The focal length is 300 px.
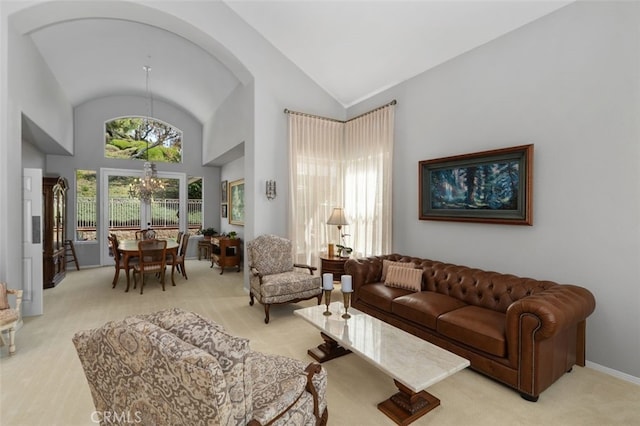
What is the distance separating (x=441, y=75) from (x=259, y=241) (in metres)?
3.40

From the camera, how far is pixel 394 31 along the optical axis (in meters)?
3.96

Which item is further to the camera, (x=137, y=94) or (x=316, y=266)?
(x=137, y=94)

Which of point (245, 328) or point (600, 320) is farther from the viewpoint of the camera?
point (245, 328)

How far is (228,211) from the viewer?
7980mm

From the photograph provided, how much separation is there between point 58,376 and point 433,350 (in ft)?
10.2

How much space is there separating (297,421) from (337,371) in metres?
1.26

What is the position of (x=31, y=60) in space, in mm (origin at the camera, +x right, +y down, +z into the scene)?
(-4119, -2177, 4289)

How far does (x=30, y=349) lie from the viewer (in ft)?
10.0

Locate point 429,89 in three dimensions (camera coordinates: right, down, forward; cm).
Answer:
(152, -172, 418)

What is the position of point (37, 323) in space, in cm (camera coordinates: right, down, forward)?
(-350, 137, 372)

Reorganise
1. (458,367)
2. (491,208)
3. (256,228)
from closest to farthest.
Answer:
(458,367)
(491,208)
(256,228)

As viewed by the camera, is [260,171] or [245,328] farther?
[260,171]

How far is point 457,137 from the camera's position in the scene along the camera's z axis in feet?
12.6

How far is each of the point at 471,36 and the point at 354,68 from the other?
180 centimetres

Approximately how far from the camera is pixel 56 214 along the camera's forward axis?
18.9 feet

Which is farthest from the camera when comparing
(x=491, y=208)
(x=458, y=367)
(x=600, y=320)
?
(x=491, y=208)

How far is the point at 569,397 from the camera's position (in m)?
2.30

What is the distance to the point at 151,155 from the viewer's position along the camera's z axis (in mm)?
8047

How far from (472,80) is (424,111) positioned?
2.36 feet

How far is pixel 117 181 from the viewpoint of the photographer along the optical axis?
25.2ft

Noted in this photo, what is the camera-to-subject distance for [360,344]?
2328mm

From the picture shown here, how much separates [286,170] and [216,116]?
3226 mm
